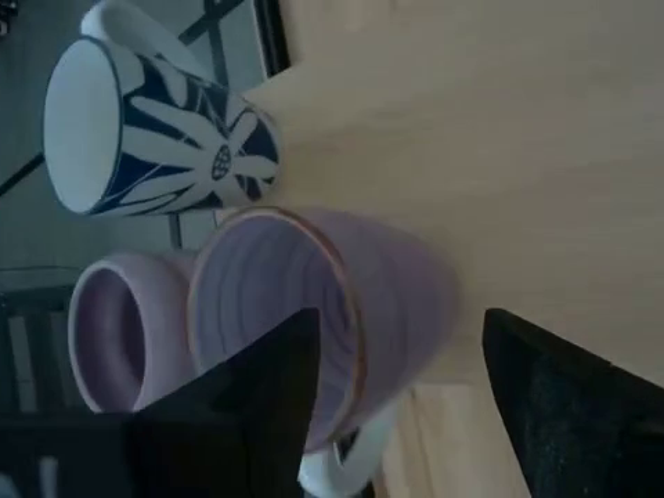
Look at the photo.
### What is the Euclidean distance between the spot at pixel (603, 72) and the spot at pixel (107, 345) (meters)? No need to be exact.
The distance is about 0.26 m.

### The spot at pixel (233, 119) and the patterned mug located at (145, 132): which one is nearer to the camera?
That would be the patterned mug located at (145, 132).

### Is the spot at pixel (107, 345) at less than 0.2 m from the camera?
no

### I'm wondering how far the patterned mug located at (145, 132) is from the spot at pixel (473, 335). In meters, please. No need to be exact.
Roughly 0.18 m.

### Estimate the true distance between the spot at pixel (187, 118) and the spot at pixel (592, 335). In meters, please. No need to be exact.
Straight line: 0.21 m.

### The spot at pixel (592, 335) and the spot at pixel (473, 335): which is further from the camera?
Looks like the spot at pixel (473, 335).

